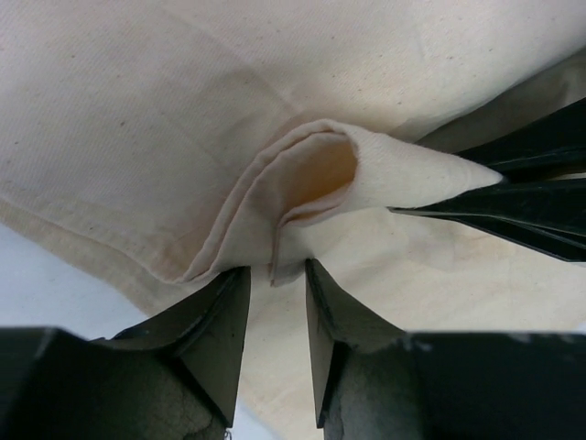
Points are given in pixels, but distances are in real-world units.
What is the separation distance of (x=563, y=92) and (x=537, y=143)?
2.02 inches

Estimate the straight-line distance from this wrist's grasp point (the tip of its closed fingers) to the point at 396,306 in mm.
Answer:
82

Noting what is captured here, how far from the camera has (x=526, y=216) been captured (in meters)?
0.112

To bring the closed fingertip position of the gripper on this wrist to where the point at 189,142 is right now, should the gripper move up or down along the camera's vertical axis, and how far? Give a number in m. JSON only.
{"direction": "up", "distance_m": 0.042}

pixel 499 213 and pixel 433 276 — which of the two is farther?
pixel 433 276

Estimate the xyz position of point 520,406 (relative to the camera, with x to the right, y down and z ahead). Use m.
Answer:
(0.019, 0.015, 0.029)

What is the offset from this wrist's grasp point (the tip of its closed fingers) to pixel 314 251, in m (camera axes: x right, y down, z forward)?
(0.015, -0.006, 0.002)

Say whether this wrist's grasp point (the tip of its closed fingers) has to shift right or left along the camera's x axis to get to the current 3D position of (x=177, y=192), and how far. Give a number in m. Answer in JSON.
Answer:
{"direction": "left", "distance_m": 0.032}

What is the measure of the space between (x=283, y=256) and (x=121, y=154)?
69 millimetres

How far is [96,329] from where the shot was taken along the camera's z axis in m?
0.146

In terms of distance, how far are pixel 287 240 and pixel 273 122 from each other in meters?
0.046

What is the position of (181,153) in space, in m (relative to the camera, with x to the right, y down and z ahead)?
(-0.034, -0.022, 0.111)

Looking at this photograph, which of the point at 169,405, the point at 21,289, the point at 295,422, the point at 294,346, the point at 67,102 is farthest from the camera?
the point at 295,422

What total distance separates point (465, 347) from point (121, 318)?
0.478 ft

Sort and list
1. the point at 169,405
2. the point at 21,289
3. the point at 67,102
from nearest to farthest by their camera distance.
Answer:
1. the point at 169,405
2. the point at 67,102
3. the point at 21,289

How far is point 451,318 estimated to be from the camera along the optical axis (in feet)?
0.719

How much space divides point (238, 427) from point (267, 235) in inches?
5.62

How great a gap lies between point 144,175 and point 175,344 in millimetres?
66

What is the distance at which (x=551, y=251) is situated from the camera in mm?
140

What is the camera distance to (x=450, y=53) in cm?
11.1

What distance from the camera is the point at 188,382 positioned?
0.201 ft

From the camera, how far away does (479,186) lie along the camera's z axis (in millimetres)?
118

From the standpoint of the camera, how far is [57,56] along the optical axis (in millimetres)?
96

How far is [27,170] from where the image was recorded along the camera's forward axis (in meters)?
0.107

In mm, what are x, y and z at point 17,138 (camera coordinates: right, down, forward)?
(-79, -25, 103)

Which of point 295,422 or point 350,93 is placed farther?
point 295,422

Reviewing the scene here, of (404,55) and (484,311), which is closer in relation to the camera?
(404,55)
